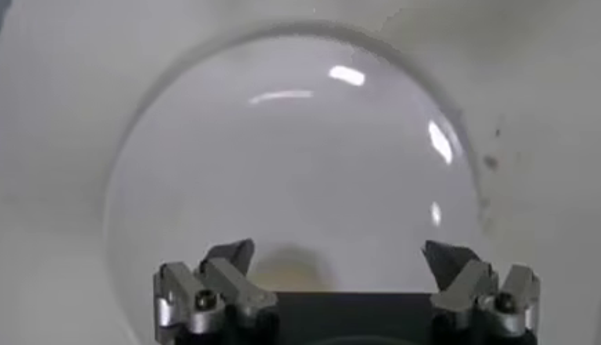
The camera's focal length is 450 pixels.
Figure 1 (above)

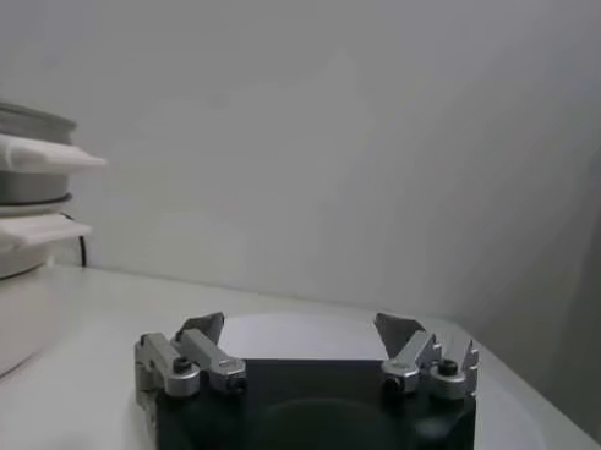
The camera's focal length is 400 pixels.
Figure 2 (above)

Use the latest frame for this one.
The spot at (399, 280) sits 0.679 m from the camera.
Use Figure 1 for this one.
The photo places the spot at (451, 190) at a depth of 0.404 m.
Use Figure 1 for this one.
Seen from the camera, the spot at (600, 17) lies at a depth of 0.428 m.
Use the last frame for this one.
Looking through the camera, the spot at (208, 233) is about 0.660 m away.
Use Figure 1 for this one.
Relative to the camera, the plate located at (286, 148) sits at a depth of 0.394 m.
